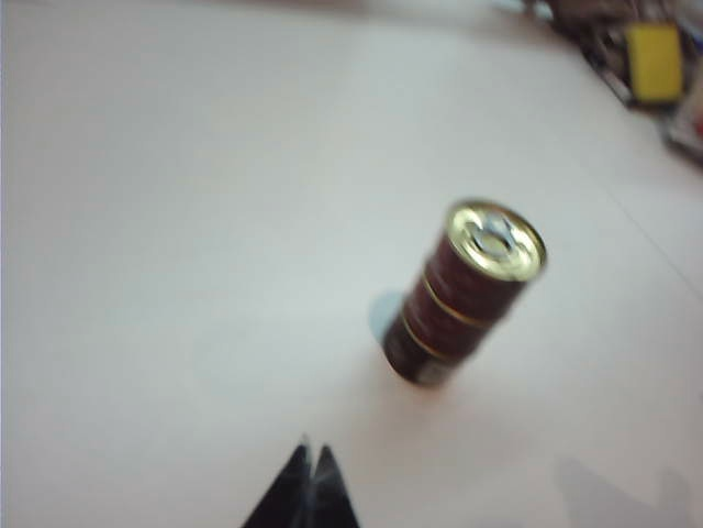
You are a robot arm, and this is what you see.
### what depth is the yellow item among clutter near [655, 50] at
72 cm, roughly.

### How far off is pixel [677, 436] from whoever took this picture?
36 cm, roughly.

### Depth reading at pixel [678, 17]?
Roughly 73 cm from the viewpoint.

### Along the viewing direction, how far away is pixel [226, 414]?
Its depth is about 26 cm.

### Depth estimate for pixel [233, 120], please.
The camera is 41 cm from pixel [233, 120].

### From the yellow item among clutter near [655, 50], how far is pixel [677, 436]?
The distance is about 60 cm.

### So how far away from us is pixel [130, 253] in this picture?
That's 30 cm.

